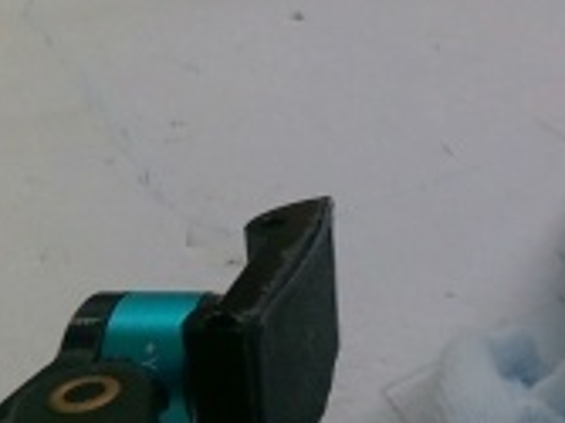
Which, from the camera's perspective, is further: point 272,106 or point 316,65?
point 316,65

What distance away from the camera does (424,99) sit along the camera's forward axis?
0.267 m

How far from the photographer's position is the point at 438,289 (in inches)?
7.70

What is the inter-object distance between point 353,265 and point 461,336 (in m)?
0.040

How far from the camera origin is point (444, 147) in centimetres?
24.5

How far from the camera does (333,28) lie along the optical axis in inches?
12.03

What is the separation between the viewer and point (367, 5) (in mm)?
323

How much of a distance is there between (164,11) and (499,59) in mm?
135

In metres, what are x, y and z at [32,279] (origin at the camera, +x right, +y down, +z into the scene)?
(-0.060, 0.017, 0.199)

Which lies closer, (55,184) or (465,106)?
(55,184)

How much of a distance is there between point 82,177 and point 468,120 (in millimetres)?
127

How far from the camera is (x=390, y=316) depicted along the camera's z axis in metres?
0.188

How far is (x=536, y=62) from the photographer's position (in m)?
0.292

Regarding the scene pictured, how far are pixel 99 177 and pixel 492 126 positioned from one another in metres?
0.130

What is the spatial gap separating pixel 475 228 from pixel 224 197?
7.4 centimetres

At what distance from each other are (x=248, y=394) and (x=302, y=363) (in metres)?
0.014

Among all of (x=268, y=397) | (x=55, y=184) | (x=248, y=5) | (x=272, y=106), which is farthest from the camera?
(x=248, y=5)

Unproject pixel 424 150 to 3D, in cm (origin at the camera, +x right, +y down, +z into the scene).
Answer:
(4.7, -2.0, 24.3)

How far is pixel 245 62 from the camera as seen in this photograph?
0.282m

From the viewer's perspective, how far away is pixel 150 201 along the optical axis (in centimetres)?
22.2

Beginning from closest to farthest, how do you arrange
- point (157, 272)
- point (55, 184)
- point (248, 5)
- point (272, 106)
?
point (157, 272) < point (55, 184) < point (272, 106) < point (248, 5)

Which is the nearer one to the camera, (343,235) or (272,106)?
(343,235)

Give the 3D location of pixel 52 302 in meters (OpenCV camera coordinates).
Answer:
(-0.053, 0.022, 0.193)
